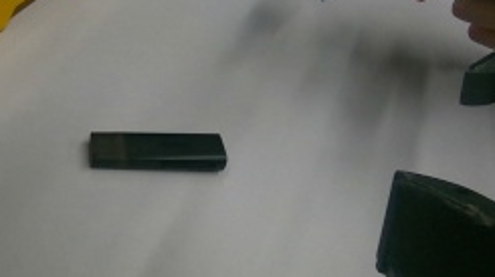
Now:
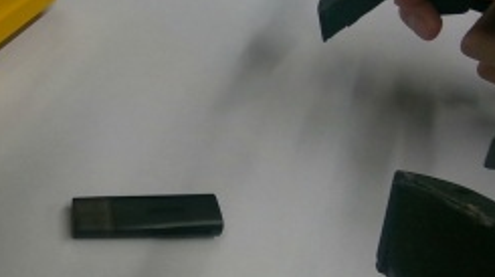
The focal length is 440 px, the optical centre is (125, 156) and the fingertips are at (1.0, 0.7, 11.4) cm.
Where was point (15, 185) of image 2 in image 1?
[38, 121]
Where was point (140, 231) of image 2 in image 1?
[151, 162]
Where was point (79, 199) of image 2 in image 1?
[97, 133]
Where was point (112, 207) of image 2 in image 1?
[126, 141]
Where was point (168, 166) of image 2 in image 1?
[177, 111]
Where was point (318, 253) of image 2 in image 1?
[313, 192]
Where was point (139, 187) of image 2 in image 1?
[150, 128]
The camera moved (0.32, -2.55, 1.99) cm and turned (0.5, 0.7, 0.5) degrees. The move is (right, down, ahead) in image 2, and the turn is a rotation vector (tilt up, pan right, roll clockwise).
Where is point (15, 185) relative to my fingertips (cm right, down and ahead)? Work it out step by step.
Match in image 1: (38, 121)
Lens distortion: small
Without the rotation = (38, 121) rotated by (-0.5, -0.7, -0.5) degrees = (32, 126)
Shift in y = 126 − 185 = -59 px
Pixels from centre = 126 − 156 = -30 px
Depth = (focal length × move down − pixels from centre × move ahead) / shift = (440 × (-2.55) − (-30) × 1.99) / (-59) = (-1122 − (-59.7)) / (-59) = -1062.3 / (-59) = 18.0 cm
Right of the camera = (x − centre x) × depth / focal length = (15 − 125) × 18.0 / 440 = -4.5 cm
Down from the camera = (y − centre y) × depth / focal length = (185 − 156) × 18.0 / 440 = 1.2 cm
Offset = (right, down, depth) − fingertips = (-4.5, 1.2, 18.0) − (1.0, 0.7, 11.4) = (-5.5, 0.5, 6.6) cm
Between the fingers? no
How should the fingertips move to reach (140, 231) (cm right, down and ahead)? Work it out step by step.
Match in image 1: (151, 162)
Lens distortion: small
Without the rotation = (151, 162) rotated by (-0.5, -0.7, -0.5) degrees = (146, 166)
Shift in y = 166 − 231 = -65 px
Pixels from centre = 166 − 156 = 10 px
Depth = (focal length × move down − pixels from centre × move ahead) / shift = (440 × (-2.55) − 10 × 1.99) / (-65) = (-1122 − 19.9) / (-65) = -1141.9 / (-65) = 17.6 cm
Right of the camera = (x − centre x) × depth / focal length = (140 − 125) × 17.6 / 440 = 0.6 cm
Down from the camera = (y − centre y) × depth / focal length = (231 − 156) × 17.6 / 440 = 3.0 cm
Offset = (right, down, depth) − fingertips = (0.6, 3.0, 17.6) − (1.0, 0.7, 11.4) = (-0.4, 2.3, 6.2) cm
Between the fingers? no
